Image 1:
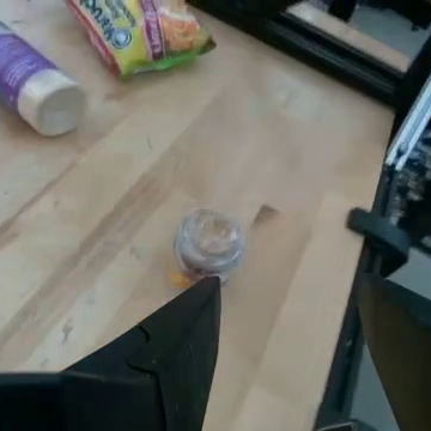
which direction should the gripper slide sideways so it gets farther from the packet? Right.
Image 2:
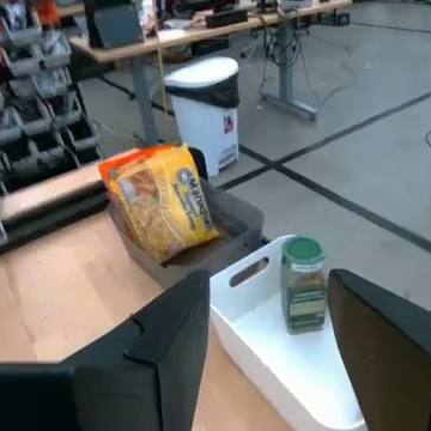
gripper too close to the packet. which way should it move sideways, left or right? Right.
